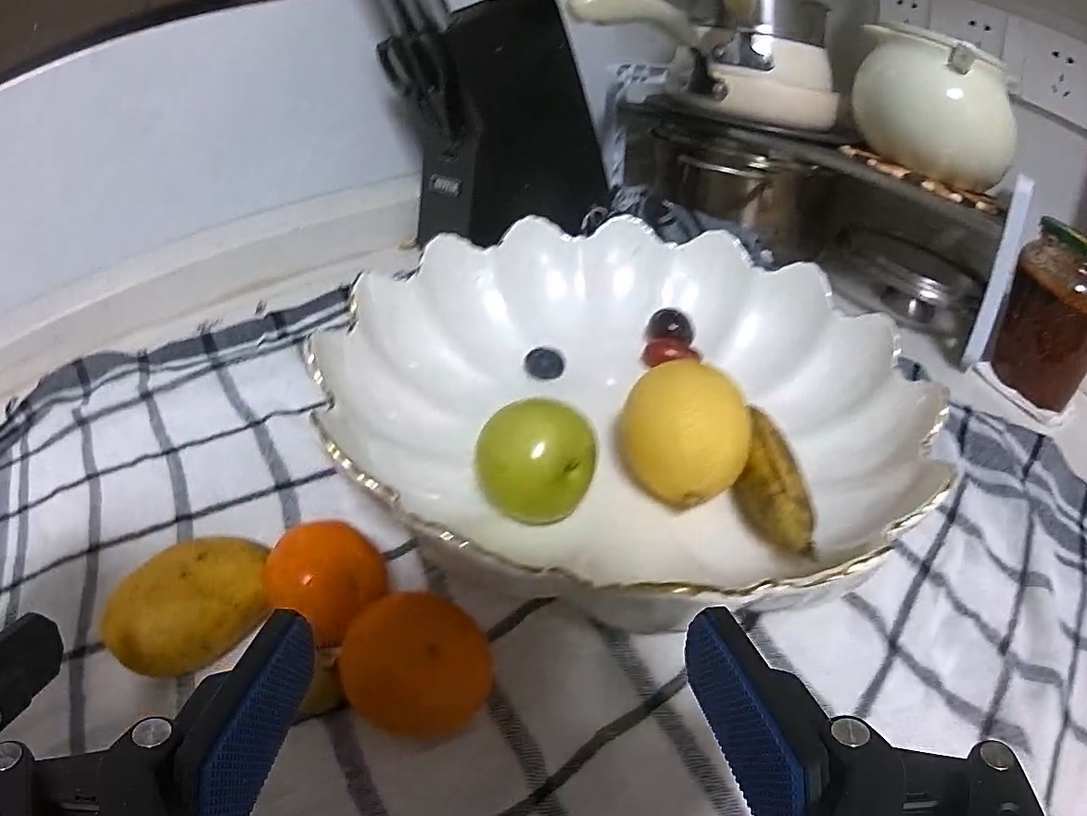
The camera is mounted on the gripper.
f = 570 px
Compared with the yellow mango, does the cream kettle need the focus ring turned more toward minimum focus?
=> No
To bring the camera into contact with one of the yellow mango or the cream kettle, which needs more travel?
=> The cream kettle
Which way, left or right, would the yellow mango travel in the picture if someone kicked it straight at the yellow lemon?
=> Right
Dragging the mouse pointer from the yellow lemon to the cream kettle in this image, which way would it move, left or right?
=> Right
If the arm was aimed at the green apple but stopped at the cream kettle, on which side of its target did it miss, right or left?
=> Right
